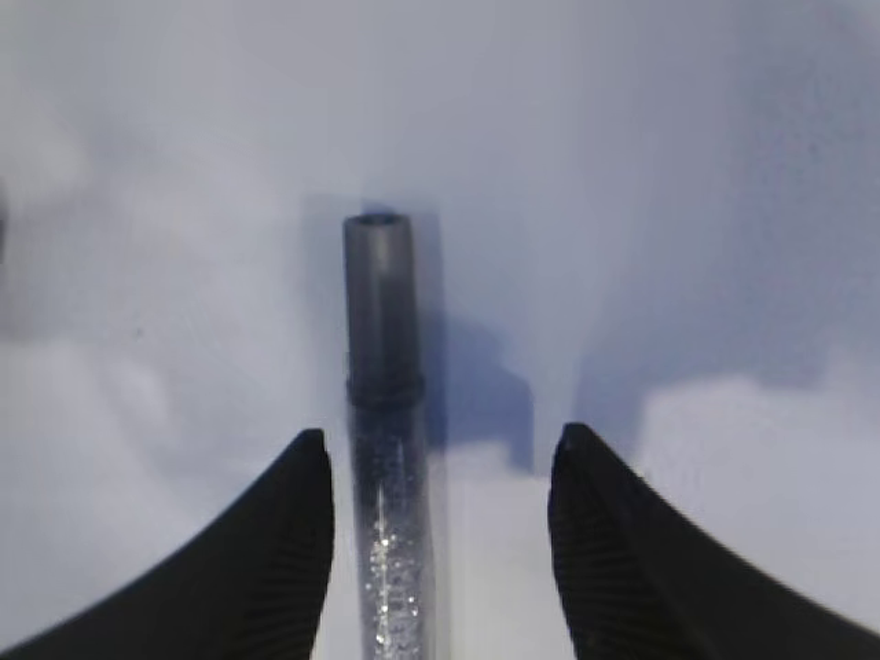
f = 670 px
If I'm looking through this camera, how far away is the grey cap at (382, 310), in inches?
It's 4 inches away.
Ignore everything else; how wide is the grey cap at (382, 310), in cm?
Looks like 1 centimetre.
